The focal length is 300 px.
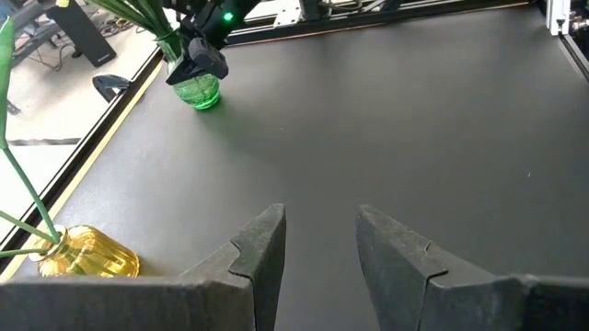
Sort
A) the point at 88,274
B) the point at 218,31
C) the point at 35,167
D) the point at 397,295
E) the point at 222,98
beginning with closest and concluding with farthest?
the point at 397,295 → the point at 88,274 → the point at 218,31 → the point at 222,98 → the point at 35,167

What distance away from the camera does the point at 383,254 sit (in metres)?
0.078

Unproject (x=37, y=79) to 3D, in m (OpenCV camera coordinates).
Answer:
(-2.821, -0.967, 3.214)

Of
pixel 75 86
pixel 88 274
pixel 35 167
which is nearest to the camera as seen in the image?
pixel 88 274

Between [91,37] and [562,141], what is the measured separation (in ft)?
11.866

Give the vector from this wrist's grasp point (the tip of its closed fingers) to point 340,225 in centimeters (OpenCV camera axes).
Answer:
(3.6, 4.2, 20.8)

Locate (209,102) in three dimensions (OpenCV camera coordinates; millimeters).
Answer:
(-147, -111, 504)

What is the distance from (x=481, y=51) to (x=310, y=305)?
425 millimetres

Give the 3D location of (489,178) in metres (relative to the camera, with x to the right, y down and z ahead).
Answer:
(0.201, 0.011, 0.309)

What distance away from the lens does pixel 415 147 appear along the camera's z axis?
14.02 inches

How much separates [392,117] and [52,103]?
344.1cm

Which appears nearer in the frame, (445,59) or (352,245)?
(352,245)

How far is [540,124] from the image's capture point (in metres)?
0.334

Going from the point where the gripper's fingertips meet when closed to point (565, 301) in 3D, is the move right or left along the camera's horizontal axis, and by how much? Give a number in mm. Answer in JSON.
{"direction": "right", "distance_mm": 22}

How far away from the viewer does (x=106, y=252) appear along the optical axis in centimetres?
30.6

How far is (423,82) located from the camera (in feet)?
1.381

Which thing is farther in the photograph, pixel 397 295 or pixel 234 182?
pixel 234 182

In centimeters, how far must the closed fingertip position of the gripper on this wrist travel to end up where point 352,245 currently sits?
20.6

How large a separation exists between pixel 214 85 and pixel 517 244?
17.85 inches

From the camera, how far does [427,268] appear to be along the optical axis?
6.2 cm

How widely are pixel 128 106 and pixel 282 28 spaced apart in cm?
34.1

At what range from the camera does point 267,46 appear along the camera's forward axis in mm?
591

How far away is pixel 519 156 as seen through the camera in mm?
316

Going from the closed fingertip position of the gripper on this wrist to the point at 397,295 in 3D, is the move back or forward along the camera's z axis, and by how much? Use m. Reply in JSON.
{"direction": "back", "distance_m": 0.038}

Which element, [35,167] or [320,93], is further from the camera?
[35,167]

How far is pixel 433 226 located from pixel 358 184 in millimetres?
90

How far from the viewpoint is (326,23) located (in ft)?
1.855
